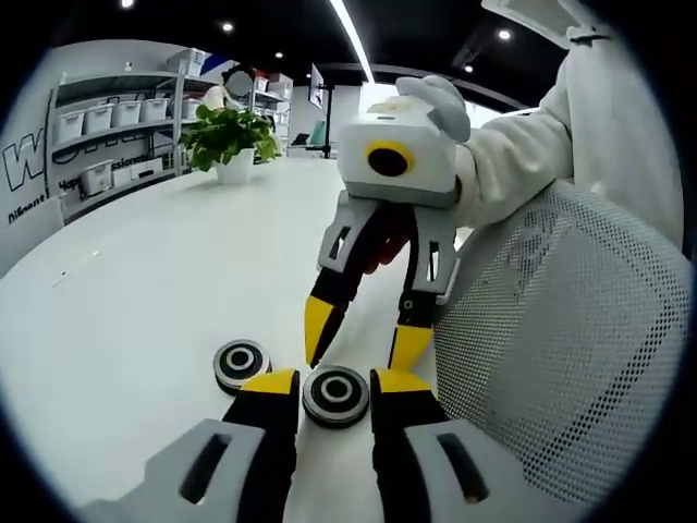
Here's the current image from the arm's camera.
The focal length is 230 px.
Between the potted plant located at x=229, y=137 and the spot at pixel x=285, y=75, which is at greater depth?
spot at pixel x=285, y=75
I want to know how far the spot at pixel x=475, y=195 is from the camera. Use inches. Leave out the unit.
7.6
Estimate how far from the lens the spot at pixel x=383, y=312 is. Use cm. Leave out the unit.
23.0
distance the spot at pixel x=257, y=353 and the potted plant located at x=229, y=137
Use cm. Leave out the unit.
72.5
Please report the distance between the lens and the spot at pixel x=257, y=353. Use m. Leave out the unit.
0.149
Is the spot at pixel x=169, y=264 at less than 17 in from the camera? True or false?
true
